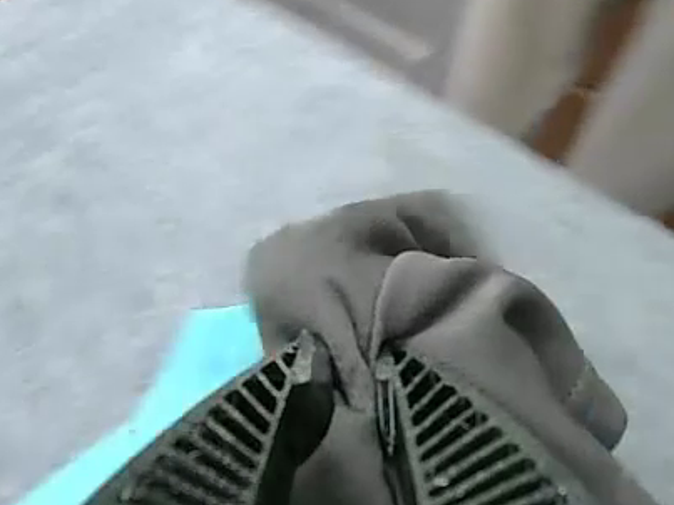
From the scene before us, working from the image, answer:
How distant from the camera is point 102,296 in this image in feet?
1.217

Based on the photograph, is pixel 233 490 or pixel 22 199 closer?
pixel 233 490

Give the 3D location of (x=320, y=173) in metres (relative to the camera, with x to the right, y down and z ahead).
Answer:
(-0.009, -0.043, 0.408)

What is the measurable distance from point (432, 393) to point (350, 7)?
1438mm

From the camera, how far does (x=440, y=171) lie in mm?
409

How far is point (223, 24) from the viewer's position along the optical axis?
18.34 inches

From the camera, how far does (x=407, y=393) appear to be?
11.4 centimetres

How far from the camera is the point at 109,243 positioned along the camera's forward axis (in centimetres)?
38.6

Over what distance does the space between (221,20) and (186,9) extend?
2.5 centimetres

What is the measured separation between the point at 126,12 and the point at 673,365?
370 mm

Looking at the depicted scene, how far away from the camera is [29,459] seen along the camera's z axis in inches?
13.08

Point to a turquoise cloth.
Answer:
(188, 368)

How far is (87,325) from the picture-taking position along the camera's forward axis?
1.194 ft

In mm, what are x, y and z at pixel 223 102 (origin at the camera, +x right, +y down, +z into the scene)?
(-64, -85, 433)

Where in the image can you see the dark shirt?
(480, 311)

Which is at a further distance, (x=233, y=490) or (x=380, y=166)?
(x=380, y=166)

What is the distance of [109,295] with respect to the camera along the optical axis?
0.371m

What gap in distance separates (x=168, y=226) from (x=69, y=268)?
51mm
